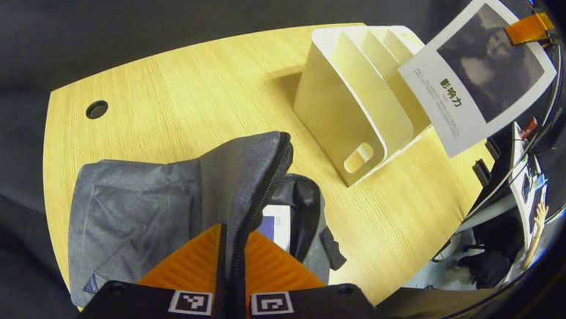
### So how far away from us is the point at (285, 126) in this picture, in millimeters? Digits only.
472

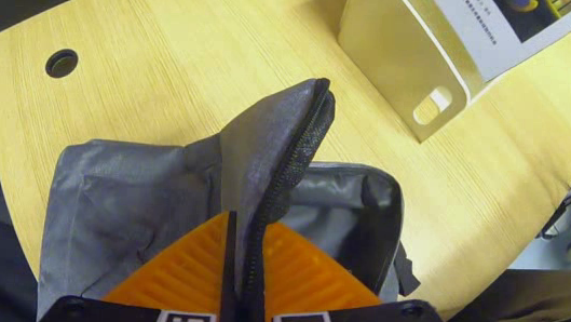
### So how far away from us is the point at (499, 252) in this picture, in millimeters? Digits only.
445

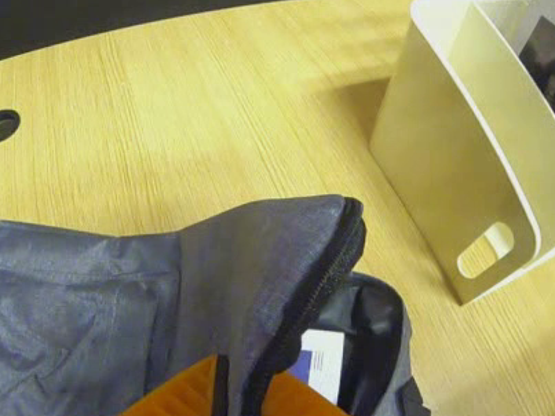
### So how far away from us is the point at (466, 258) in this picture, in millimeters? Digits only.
407

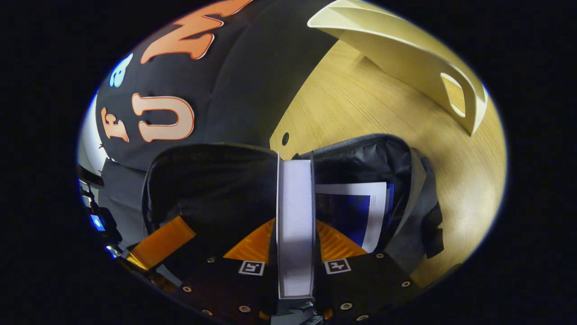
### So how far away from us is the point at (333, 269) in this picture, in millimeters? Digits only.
58

